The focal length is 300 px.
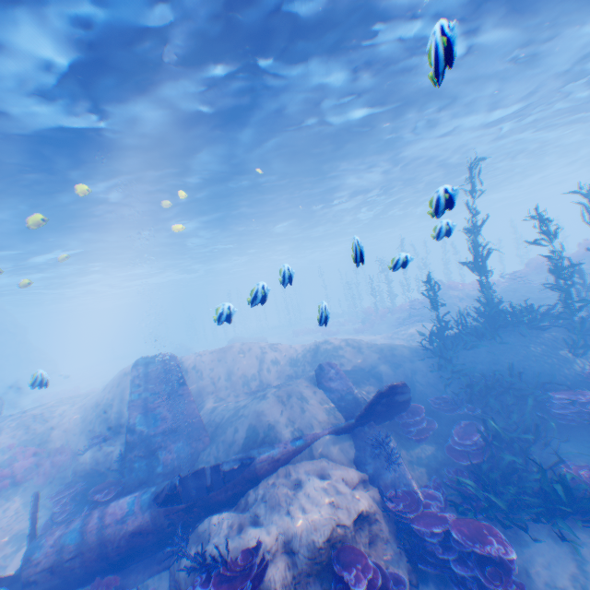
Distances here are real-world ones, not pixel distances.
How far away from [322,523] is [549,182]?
54.1 metres

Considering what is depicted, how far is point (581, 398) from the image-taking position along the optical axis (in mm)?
8367

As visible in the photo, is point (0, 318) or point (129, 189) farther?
point (0, 318)

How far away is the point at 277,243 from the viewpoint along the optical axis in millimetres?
42781

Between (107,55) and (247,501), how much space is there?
12.4m

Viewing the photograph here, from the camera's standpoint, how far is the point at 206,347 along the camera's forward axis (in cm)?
4541

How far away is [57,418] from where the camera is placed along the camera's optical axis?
590 inches

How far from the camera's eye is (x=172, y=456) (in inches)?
377

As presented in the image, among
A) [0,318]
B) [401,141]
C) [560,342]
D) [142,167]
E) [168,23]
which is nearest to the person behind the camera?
[168,23]

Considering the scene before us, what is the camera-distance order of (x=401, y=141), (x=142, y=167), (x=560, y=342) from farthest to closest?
(x=401, y=141)
(x=142, y=167)
(x=560, y=342)

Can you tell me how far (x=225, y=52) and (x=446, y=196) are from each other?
338 inches

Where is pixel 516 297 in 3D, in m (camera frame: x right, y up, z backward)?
(14.33, -0.15, -19.06)

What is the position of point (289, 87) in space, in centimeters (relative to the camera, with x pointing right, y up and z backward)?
(-19, 772, -1096)

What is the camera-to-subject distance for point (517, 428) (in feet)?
27.6

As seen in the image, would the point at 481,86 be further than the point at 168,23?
Yes

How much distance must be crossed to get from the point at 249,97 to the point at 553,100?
17.8 m

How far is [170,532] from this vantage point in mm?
7340

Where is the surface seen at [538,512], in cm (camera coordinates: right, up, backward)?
(541, -482, -654)

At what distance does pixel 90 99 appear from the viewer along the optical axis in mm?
9500

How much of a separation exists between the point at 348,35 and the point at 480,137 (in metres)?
15.4

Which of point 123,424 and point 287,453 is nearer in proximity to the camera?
point 287,453

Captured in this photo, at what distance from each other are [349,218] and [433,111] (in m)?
21.7

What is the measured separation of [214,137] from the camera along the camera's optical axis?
13.1 m
